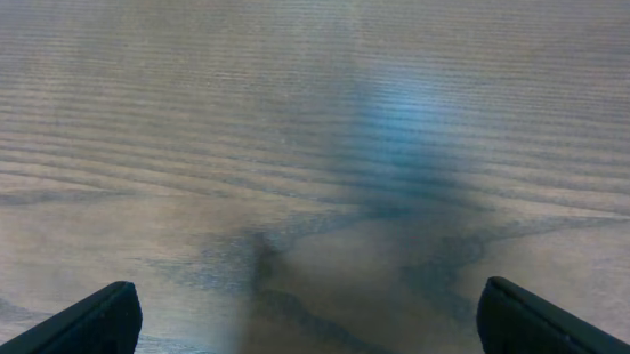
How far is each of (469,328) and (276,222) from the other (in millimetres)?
99

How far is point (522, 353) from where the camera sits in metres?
0.072

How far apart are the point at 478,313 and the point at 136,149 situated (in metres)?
0.188

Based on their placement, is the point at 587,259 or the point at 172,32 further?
the point at 172,32

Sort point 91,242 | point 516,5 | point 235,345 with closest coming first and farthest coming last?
1. point 235,345
2. point 91,242
3. point 516,5

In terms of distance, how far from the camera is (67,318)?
73 mm

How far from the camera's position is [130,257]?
0.590 ft

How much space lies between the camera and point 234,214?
0.188 meters

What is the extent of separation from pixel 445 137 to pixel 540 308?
0.140 m

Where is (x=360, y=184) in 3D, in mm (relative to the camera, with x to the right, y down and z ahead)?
(23, 4, 193)

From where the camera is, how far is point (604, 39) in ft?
0.749

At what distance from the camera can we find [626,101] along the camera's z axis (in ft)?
0.688

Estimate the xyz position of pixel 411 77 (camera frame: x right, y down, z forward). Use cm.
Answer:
(5.7, -5.9, 22.1)

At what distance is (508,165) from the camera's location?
19.5 centimetres

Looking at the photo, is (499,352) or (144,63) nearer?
(499,352)

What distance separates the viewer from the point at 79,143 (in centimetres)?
20.7

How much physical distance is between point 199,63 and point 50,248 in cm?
13.2

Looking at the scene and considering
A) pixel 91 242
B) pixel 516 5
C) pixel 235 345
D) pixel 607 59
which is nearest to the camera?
pixel 235 345

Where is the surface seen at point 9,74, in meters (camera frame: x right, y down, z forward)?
(-0.199, -0.066, 0.230)

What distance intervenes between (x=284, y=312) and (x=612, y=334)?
5.50 inches

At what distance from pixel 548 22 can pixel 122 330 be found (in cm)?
27.9

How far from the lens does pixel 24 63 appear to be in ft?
0.767

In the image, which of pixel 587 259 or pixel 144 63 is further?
pixel 144 63
